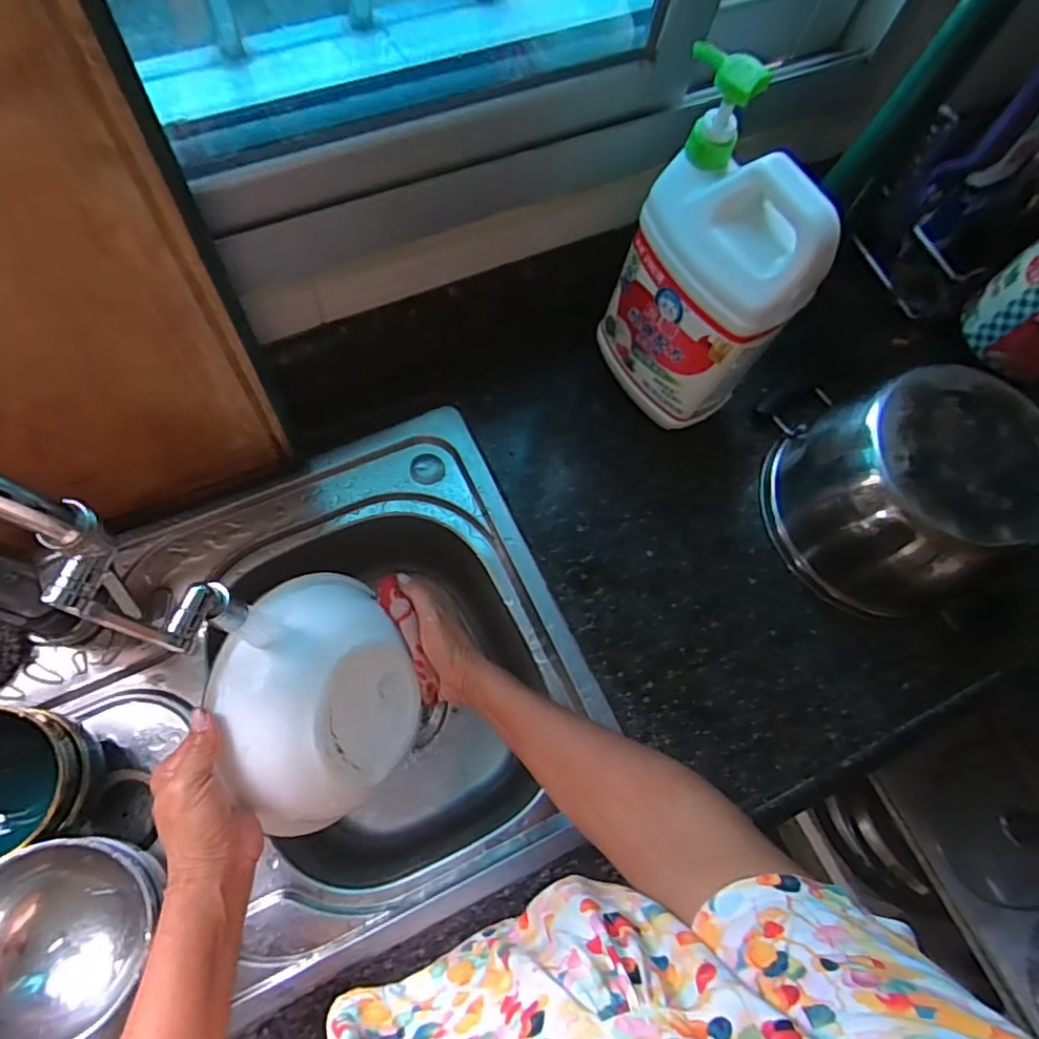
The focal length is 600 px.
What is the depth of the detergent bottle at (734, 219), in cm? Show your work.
Endpoints: (766, 65), (646, 416)
Physical span ≈ 31.6 cm
Span in the image = √((766 − 646)² + (416 − 65)²) = 371 px
Distance = focal length × physical span / span in the image = 600 × 31.6 / 371 = 51.1 cm
